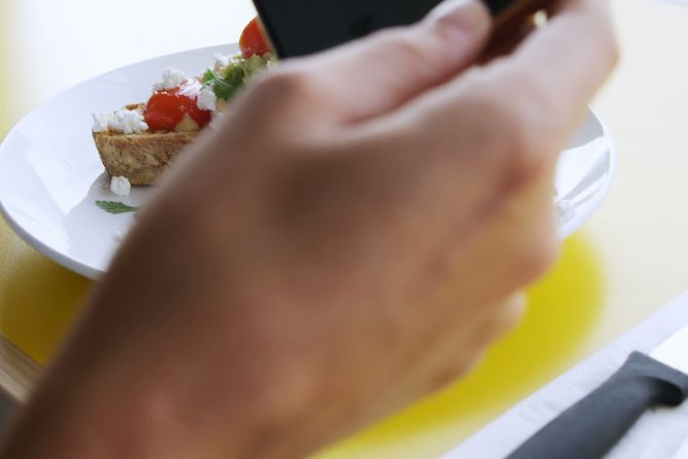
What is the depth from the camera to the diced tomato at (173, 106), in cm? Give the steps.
Edges: (142, 112), (211, 112)
Actual size parallel to the image plane ≈ 5.9 cm
Size in pixels = 211 - 142 = 69 px
Focal length ≈ 1040 px
Distance from the camera = focal length · actual size / size in pixels = 1040 · 5.9 / 69 = 88.9 cm
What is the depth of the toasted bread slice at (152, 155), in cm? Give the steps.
Edges: (92, 133), (198, 134)
Actual size parallel to the image plane ≈ 8.9 cm
Size in pixels = √((198 - 92)² + (134 - 133)²) = 106 px
Distance from the camera = focal length · actual size / size in pixels = 1040 · 8.9 / 106 = 87.3 cm
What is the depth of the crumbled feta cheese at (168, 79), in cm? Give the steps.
Edges: (152, 88), (189, 78)
Actual size parallel to the image plane ≈ 3.3 cm
Size in pixels = √((189 - 152)² + (88 - 78)²) = 38 px
Distance from the camera = focal length · actual size / size in pixels = 1040 · 3.3 / 38 = 90.3 cm
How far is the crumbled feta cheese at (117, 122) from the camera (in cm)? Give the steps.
Edges: (92, 125), (147, 125)
Actual size parallel to the image plane ≈ 4.6 cm
Size in pixels = 147 - 92 = 55 px
Distance from the camera = focal length · actual size / size in pixels = 1040 · 4.6 / 55 = 87.0 cm
